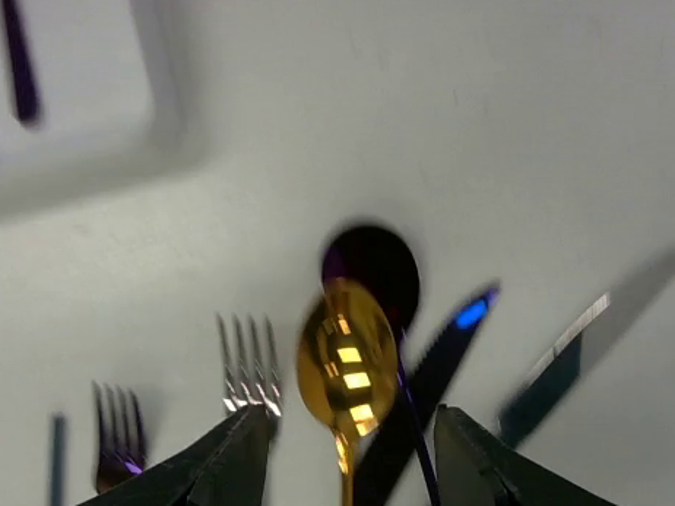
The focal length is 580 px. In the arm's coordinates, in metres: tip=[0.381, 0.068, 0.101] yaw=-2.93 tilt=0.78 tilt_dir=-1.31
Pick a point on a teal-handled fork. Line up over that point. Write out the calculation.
Teal-handled fork: pixel (244, 363)
Going straight down, the gripper lands at: (360, 381)
Offset right in the picture ≈ -0.052 m
Offset up in the picture ≈ 0.003 m
Picture right, in the arm's axes = (cos(yaw), sin(yaw)) = (cos(-2.93), sin(-2.93)) = (-0.978, -0.210)
Picture up, in the arm's axes = (-sin(yaw), cos(yaw)) = (0.210, -0.978)
Move = offset right × picture right + offset up × picture up = -0.052 × (-0.978, -0.210) + 0.003 × (0.210, -0.978) = (0.051, 0.008) m
Goal = tip + move = (0.381, 0.068) + (0.051, 0.008) = (0.432, 0.076) m
Distance to move = √(0.051² + 0.008²) = 0.052 m
Lined up to begin with (within 0.02 m)? 0.052 ≥ 0.02, so no
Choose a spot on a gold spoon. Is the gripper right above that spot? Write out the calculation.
Gold spoon: pixel (346, 356)
Going straight down, the gripper lands at: (360, 381)
Offset right in the picture ≈ -0.005 m
Offset up in the picture ≈ 0.009 m
Picture right, in the arm's axes = (cos(yaw), sin(yaw)) = (cos(-2.93), sin(-2.93)) = (-0.978, -0.210)
Picture up, in the arm's axes = (-sin(yaw), cos(yaw)) = (0.210, -0.978)
Move = offset right × picture right + offset up × picture up = -0.005 × (-0.978, -0.210) + 0.009 × (0.210, -0.978) = (0.007, -0.008) m
Goal = tip + move = (0.381, 0.068) + (0.007, -0.008) = (0.388, 0.060) m
Distance to move = √(0.007² + (-0.008)²) = 0.011 m
Lined up (within 0.02 m)? 0.011 < 0.02, so yes
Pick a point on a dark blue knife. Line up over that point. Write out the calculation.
Dark blue knife: pixel (434, 356)
Going straight down, the gripper lands at: (360, 381)
Offset right in the picture ≈ 0.029 m
Offset up in the picture ≈ 0.007 m
Picture right, in the arm's axes = (cos(yaw), sin(yaw)) = (cos(-2.93), sin(-2.93)) = (-0.978, -0.210)
Picture up, in the arm's axes = (-sin(yaw), cos(yaw)) = (0.210, -0.978)
Move = offset right × picture right + offset up × picture up = 0.029 × (-0.978, -0.210) + 0.007 × (0.210, -0.978) = (-0.027, -0.013) m
Goal = tip + move = (0.381, 0.068) + (-0.027, -0.013) = (0.354, 0.055) m
Distance to move = √((-0.027)² + (-0.013)²) = 0.030 m
Lined up to begin with (within 0.02 m)? 0.030 ≥ 0.02, so no
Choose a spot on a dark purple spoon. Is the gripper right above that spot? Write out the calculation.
Dark purple spoon: pixel (371, 265)
Going straight down, the gripper lands at: (360, 381)
Offset right in the picture ≈ 0.003 m
Offset up in the picture ≈ 0.044 m
Picture right, in the arm's axes = (cos(yaw), sin(yaw)) = (cos(-2.93), sin(-2.93)) = (-0.978, -0.210)
Picture up, in the arm's axes = (-sin(yaw), cos(yaw)) = (0.210, -0.978)
Move = offset right × picture right + offset up × picture up = 0.003 × (-0.978, -0.210) + 0.044 × (0.210, -0.978) = (0.006, -0.044) m
Goal = tip + move = (0.381, 0.068) + (0.006, -0.044) = (0.387, 0.024) m
Distance to move = √(0.006² + (-0.044)²) = 0.044 m
Lined up (within 0.02 m)? 0.044 ≥ 0.02, so no
